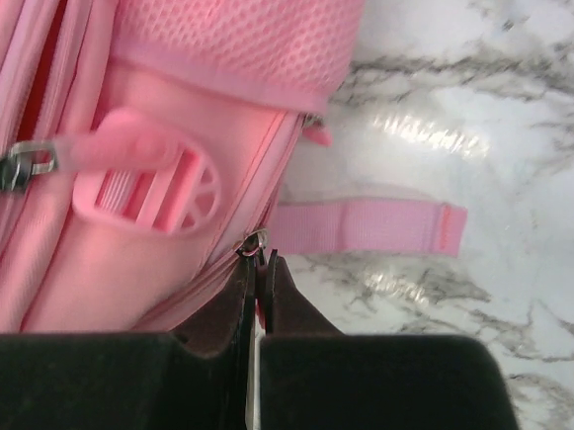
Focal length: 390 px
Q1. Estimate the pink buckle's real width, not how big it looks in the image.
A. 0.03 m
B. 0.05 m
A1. B.

